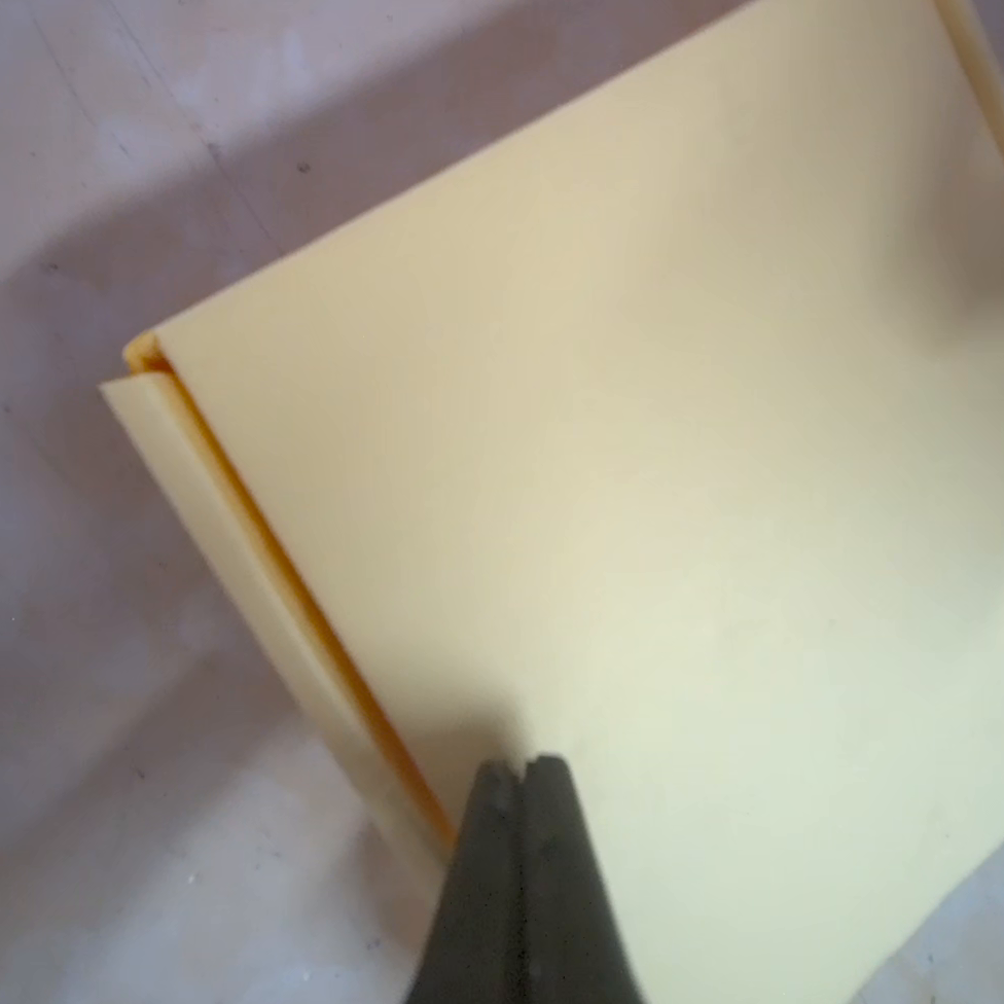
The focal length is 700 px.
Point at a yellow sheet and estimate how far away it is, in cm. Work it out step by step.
Location: (688, 471)
Opposite edges: (508, 138), (930, 909)
Size in the image = √((930 − 508)² + (909 − 138)²) = 879 px
Physical size ≈ 14.0 cm
Depth = focal length × physical size ÷ size in the image = 700 × 14.0 ÷ 879 = 11.1 cm
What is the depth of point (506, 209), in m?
0.100
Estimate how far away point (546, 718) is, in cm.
10.0
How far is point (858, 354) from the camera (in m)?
0.117
